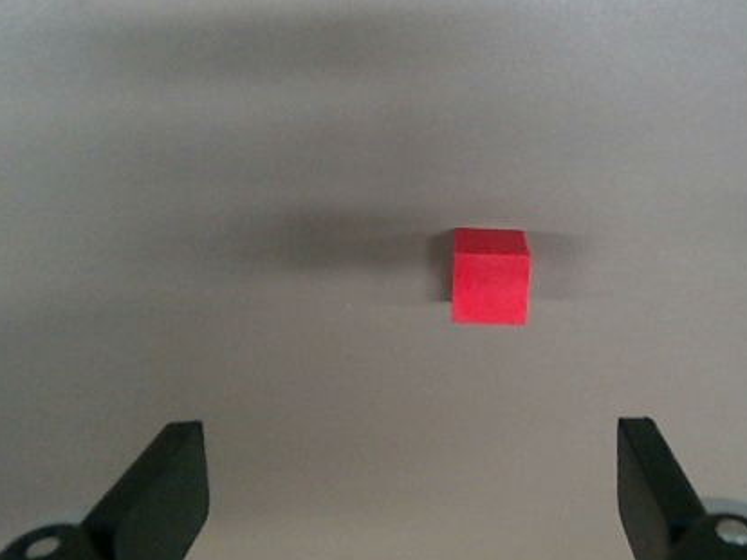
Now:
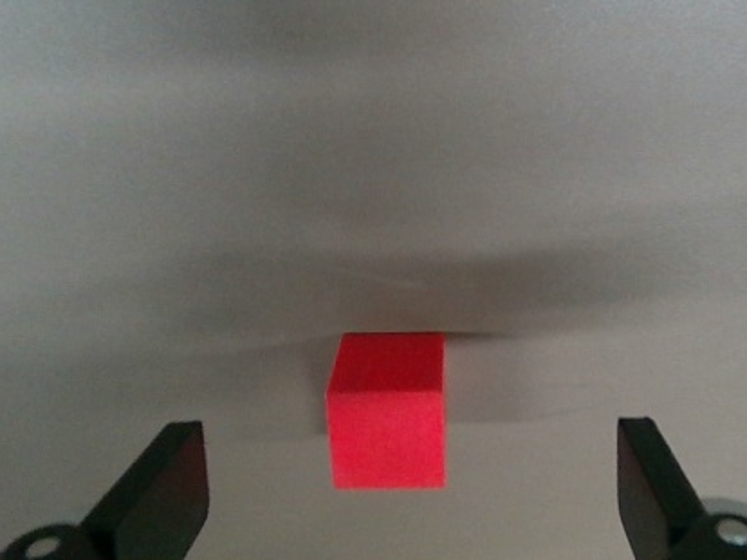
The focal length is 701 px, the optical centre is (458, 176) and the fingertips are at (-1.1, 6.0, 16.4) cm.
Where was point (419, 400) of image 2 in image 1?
[515, 261]
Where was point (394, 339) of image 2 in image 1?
[493, 231]
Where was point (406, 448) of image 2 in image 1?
[503, 295]
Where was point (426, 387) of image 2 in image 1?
[521, 253]
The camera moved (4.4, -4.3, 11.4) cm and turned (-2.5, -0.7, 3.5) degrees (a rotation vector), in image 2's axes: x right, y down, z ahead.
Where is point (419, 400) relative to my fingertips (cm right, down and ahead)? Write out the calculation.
Match in image 1: (515, 261)
Lens distortion: small
Corrected for the turn = (515, 261) rotated by (2.5, 0.7, -3.5) degrees = (528, 226)
Disparity in y = 226 − 400 = -174 px
Pixels from centre = 226 − 176 = 50 px
Depth = (focal length × move down − pixels from centre × move ahead) / disparity = (701 × (-4.3) − 50 × 11.4) / (-174) = (-3014.3 − 570) / (-174) = -3584.3 / (-174) = 20.6 cm
Right of the camera = (x − centre x) × depth / focal length = (419 − 458) × 20.6 / 701 = -1.1 cm
Down from the camera = (y − centre y) × depth / focal length = (400 − 176) × 20.6 / 701 = 6.6 cm
Offset = (right, down, depth) − fingertips = (-1.1, 6.6, 20.6) − (-1.1, 6.0, 16.4) = (0.0, 0.6, 4.2) cm
Would the fingertips close on that exact spot? no
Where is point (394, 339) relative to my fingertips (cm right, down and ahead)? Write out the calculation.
Match in image 1: (493, 231)
Lens distortion: small
Corrected for the turn = (493, 231) rotated by (2.5, 0.7, -3.5) degrees = (504, 198)
Disparity in y = 198 − 339 = -141 px
Pixels from centre = 198 − 176 = 22 px
Depth = (focal length × move down − pixels from centre × move ahead) / disparity = (701 × (-4.3) − 22 × 11.4) / (-141) = (-3014.3 − 250.8) / (-141) = -3265.1 / (-141) = 23.2 cm
Right of the camera = (x − centre x) × depth / focal length = (394 − 458) × 23.2 / 701 = -2.1 cm
Down from the camera = (y − centre y) × depth / focal length = (339 − 176) × 23.2 / 701 = 5.4 cm
Offset = (right, down, depth) − fingertips = (-2.1, 5.4, 23.2) − (-1.1, 6.0, 16.4) = (-1.0, -0.6, 6.8) cm
Would the fingertips close on that exact spot? no
